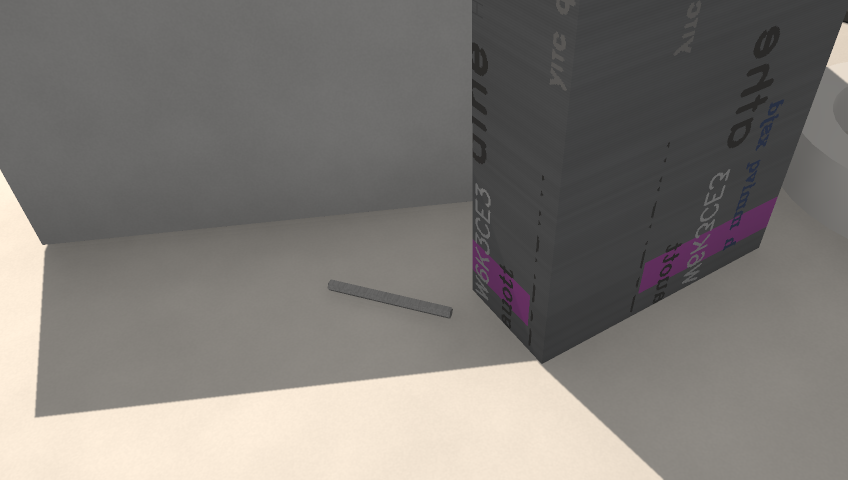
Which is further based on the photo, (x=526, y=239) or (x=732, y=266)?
(x=732, y=266)

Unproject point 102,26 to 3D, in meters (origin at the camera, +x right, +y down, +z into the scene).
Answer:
(-0.095, -0.063, 0.199)

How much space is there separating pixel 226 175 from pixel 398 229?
2.52 inches

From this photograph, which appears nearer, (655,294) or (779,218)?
(655,294)

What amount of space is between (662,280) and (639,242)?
0.087ft

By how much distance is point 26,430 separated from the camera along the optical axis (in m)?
0.190

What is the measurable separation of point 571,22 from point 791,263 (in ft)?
0.466

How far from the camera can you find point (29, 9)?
19.3 centimetres

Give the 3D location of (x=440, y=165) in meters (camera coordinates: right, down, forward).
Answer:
(0.006, -0.027, 0.243)

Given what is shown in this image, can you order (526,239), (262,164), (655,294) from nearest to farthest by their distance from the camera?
(526,239), (655,294), (262,164)

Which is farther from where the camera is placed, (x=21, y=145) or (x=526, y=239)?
(x=21, y=145)

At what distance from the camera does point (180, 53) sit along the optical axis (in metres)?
0.206

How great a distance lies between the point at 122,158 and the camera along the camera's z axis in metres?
0.228

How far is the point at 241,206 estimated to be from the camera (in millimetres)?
246

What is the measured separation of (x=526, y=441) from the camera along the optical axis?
0.588ft

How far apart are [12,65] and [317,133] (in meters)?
0.093

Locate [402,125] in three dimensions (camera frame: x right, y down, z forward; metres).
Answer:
(-0.007, -0.039, 0.231)

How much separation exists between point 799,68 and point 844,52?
0.195 m

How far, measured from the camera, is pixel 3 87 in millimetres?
208

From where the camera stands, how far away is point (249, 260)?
23.9 centimetres

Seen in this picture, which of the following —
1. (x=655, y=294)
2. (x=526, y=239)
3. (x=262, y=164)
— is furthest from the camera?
(x=262, y=164)

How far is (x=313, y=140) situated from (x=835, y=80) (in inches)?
8.12

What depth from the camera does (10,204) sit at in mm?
272
